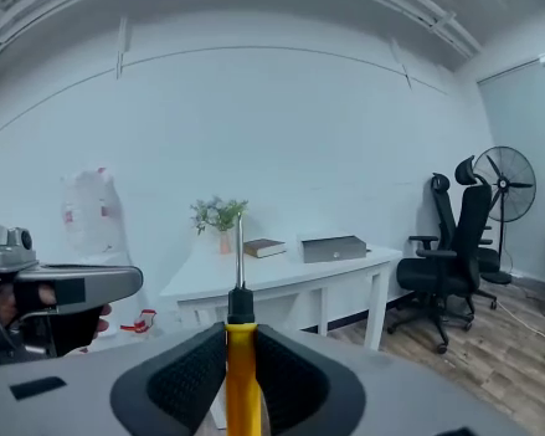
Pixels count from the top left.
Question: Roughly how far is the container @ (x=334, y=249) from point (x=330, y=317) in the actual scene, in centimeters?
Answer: 92.2

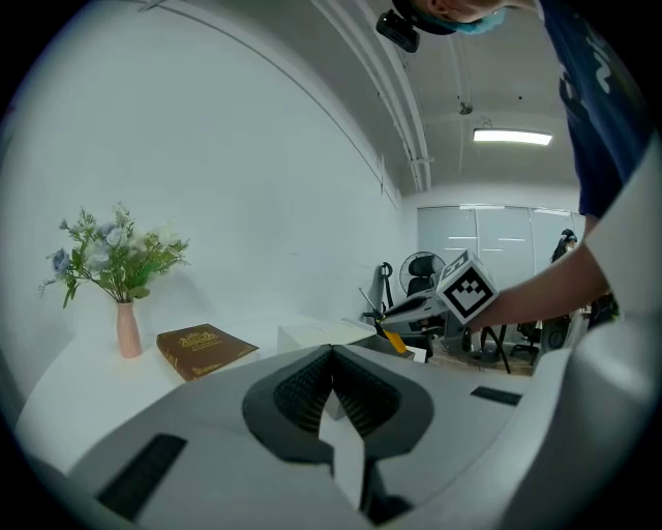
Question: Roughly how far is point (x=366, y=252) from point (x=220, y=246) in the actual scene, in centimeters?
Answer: 124.1

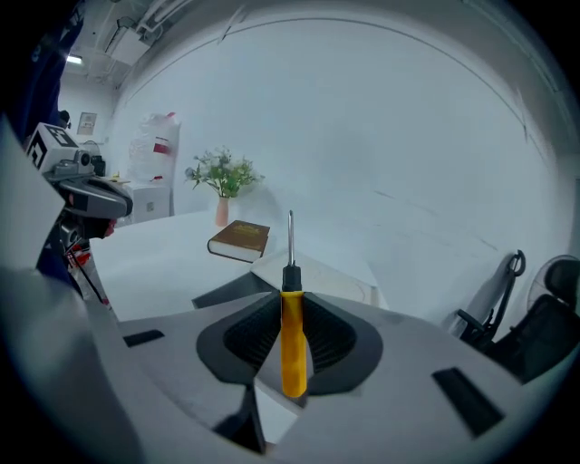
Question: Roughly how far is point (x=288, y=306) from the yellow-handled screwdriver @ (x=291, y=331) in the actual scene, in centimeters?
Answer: 2.3

